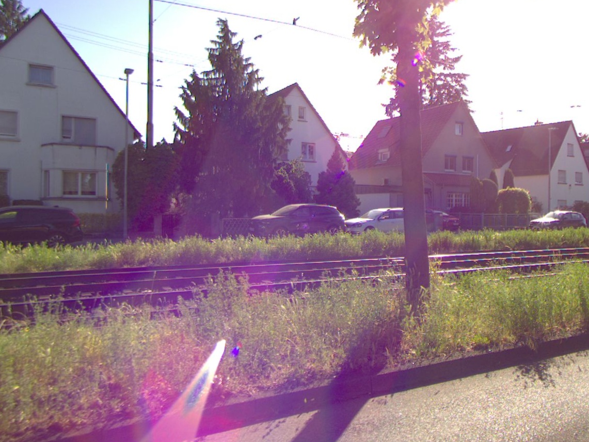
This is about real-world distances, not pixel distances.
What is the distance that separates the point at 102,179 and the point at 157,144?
17.8 feet

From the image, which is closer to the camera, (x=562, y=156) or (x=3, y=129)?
(x=3, y=129)

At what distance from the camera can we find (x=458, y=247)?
55.1ft

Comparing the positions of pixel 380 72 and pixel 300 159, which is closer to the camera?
pixel 380 72

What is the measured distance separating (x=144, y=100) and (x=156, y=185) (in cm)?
393

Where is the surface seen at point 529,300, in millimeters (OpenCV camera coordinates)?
(2585, 840, 5491)

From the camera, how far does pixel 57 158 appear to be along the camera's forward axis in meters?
26.0

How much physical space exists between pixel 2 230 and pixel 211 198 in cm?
1119

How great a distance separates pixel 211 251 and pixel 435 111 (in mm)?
32399

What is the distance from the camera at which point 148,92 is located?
78.1ft

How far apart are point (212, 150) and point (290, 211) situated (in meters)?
6.53

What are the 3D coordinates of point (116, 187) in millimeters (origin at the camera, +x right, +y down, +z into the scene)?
(-8003, -1456, 23352)

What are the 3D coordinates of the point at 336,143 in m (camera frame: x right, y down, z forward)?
(2.60, -4.64, 31.15)

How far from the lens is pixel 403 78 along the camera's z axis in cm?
608

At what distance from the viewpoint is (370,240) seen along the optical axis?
51.5 ft

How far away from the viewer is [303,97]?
33934 mm

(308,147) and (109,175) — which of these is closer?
(109,175)

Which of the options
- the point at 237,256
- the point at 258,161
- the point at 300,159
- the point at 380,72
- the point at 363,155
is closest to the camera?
the point at 380,72

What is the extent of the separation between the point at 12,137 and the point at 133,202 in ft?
27.4

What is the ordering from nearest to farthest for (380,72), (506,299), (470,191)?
(506,299) < (380,72) < (470,191)

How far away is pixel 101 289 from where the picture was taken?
945 cm

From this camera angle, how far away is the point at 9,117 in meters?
26.3

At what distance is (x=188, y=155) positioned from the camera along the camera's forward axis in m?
26.3
